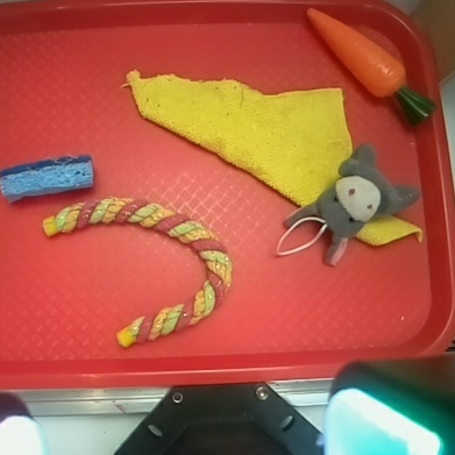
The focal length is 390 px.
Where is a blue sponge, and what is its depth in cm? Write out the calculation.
Pixel: (45, 177)
Endpoints: (43, 161), (49, 194)
Apparent span = √((49 − 43)² + (194 − 161)²) = 34 px
Actual span ≈ 2.3 cm
Depth = focal length × actual span ÷ apparent span = 390 × 2.3 ÷ 34 = 26.4 cm
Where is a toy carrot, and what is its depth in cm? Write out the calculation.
Pixel: (368, 62)
Endpoints: (354, 77), (383, 48)
Apparent span = √((383 − 354)² + (77 − 48)²) = 41 px
Actual span ≈ 2.9 cm
Depth = focal length × actual span ÷ apparent span = 390 × 2.9 ÷ 41 = 27.6 cm
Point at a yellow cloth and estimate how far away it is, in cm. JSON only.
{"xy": [268, 133], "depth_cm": 28.4}
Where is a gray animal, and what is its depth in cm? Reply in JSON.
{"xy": [357, 204], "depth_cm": 24.8}
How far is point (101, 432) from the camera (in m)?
0.280
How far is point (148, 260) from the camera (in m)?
0.284
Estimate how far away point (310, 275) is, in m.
0.288
